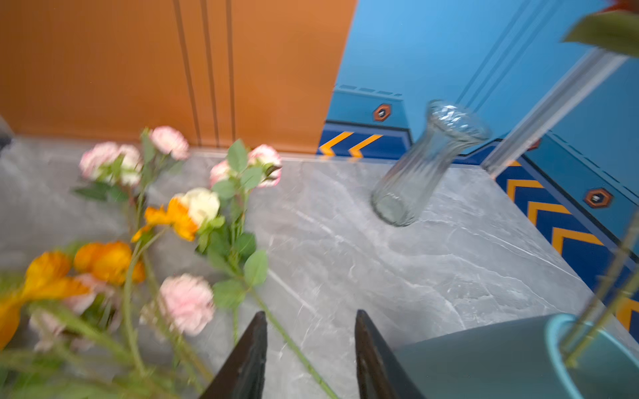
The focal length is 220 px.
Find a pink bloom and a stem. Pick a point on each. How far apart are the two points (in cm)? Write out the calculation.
Pink bloom: at (167, 139), depth ≈ 40.5 cm
Stem: at (294, 346), depth ≈ 29.1 cm
Difference across the image ≈ 36.7 cm
Depth difference = 40.5 - 29.1 = 11.4 cm
Distance = sqrt(difference across the image^2 + depth difference^2) = sqrt(36.7^2 + 11.4^2) = 38.4 cm
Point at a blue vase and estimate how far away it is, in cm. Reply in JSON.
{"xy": [500, 360], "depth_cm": 16.4}
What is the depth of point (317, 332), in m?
0.312
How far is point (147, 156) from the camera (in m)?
0.386
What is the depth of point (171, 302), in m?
0.260
